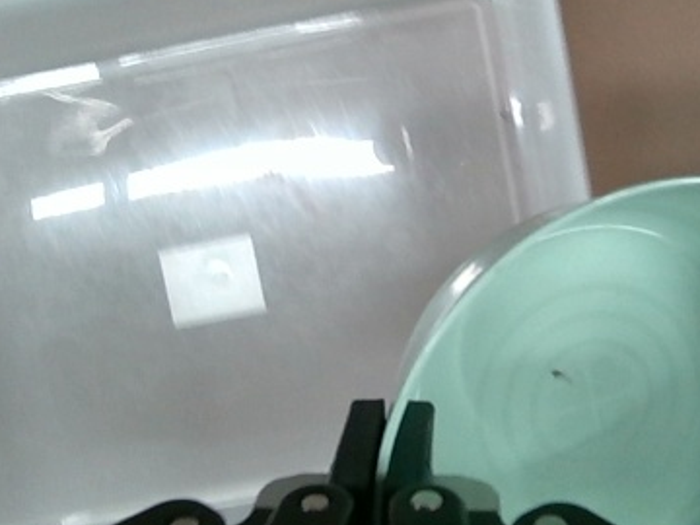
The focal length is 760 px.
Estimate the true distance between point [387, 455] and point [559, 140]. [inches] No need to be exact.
6 in.
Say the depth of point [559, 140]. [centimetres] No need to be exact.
25 cm.
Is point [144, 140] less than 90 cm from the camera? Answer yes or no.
Yes.
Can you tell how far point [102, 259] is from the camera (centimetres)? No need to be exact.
37 cm.
